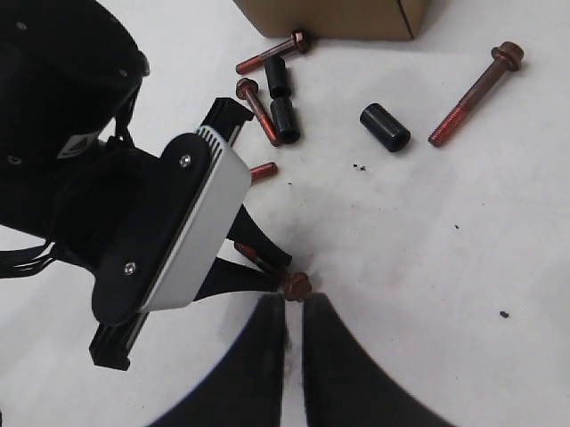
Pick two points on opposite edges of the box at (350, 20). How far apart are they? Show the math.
True size ~ 14.3 cm
Endpoints: (249, 20), (422, 20)
Apparent size = 422 - 249 = 173 px
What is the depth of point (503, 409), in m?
0.21
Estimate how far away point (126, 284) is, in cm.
16.2
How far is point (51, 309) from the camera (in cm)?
39.3
